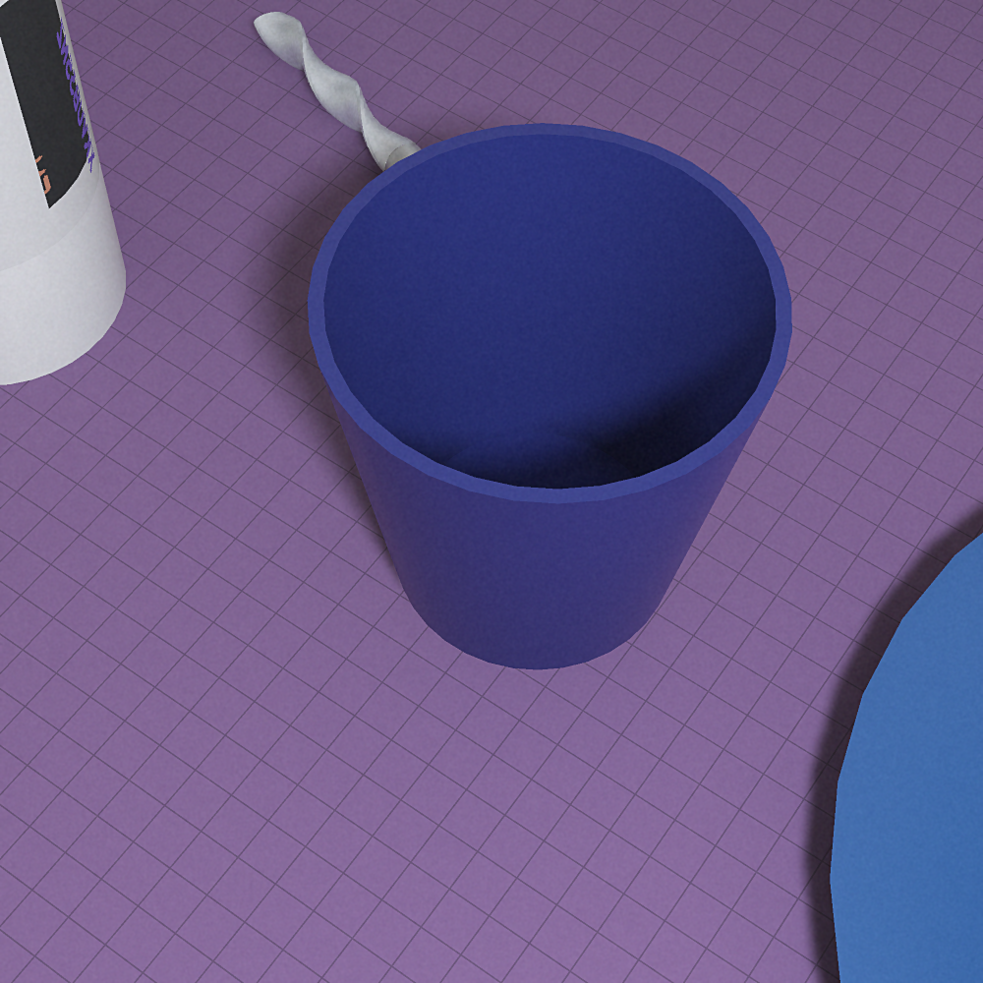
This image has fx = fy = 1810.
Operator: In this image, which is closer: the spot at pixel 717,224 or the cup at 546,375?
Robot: The spot at pixel 717,224.
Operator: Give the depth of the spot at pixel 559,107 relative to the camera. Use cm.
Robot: The depth is 48.6 cm.
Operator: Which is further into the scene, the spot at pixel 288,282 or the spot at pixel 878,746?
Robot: The spot at pixel 288,282 is further.
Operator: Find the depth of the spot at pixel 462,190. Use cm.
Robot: Depth: 36.5 cm.
